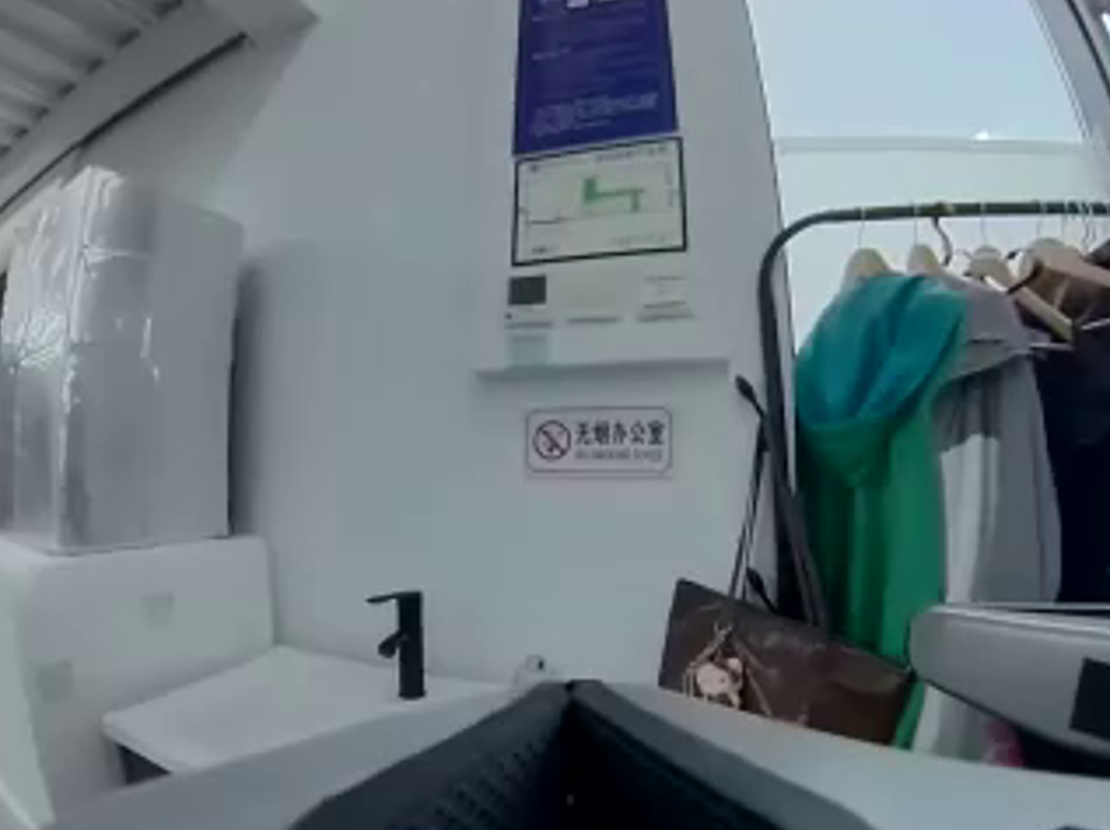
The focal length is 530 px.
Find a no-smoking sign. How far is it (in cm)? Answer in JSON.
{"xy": [565, 439], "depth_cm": 88.1}
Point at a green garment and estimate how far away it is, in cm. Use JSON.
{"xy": [877, 358], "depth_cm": 62.8}
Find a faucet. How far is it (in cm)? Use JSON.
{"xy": [407, 646], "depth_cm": 80.9}
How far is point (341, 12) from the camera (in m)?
1.145
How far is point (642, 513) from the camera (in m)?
0.834
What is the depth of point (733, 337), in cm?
77.1
